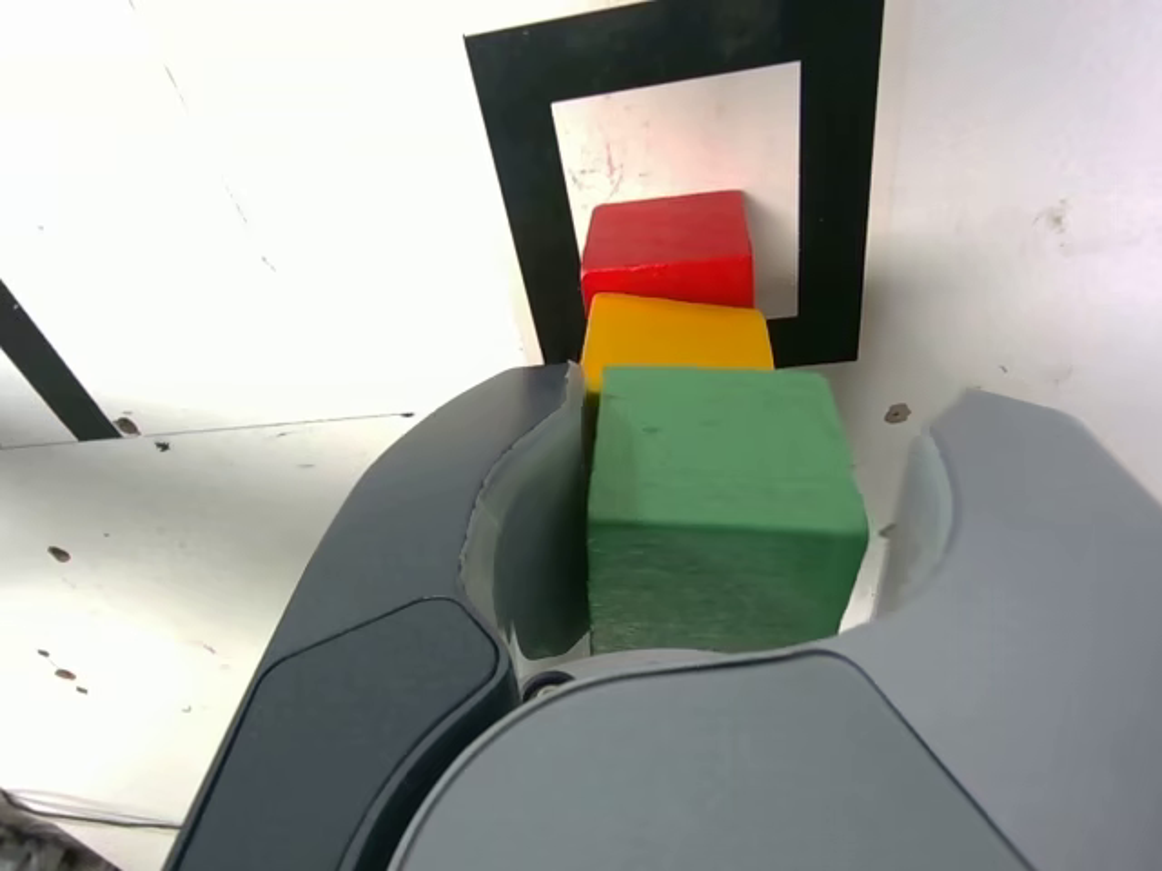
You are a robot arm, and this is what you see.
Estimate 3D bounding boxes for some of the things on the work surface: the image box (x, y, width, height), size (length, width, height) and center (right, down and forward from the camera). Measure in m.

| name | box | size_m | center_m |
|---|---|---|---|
| red block | [581, 191, 174, 121] | [0.039, 0.015, 0.038] | [0.021, -0.048, 0.179] |

